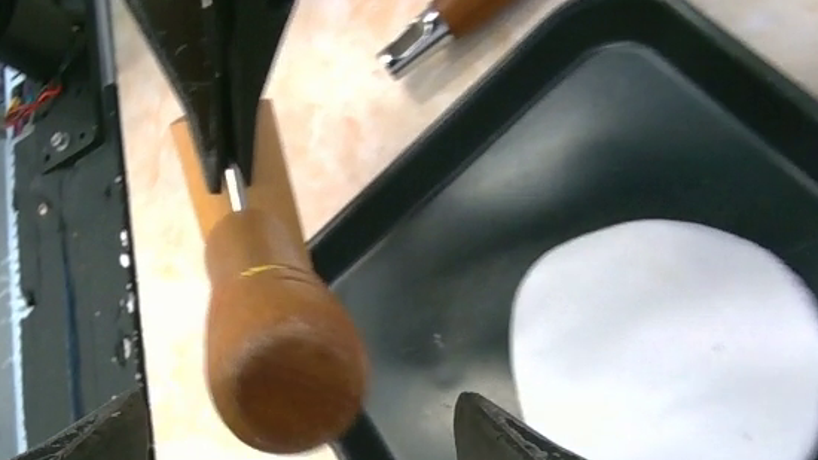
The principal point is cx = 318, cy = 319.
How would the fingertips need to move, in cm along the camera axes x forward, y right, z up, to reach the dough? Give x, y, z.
[10.5, 14.6, 0.6]
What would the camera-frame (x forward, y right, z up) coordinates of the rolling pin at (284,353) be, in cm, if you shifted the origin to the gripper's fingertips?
[-5.4, -0.1, 1.6]
